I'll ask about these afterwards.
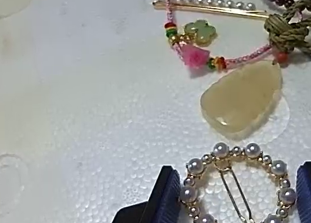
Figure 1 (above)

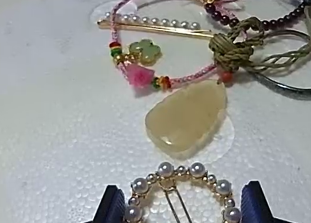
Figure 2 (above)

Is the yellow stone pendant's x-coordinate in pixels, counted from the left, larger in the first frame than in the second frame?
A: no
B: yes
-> B
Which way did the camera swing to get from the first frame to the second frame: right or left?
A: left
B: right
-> B
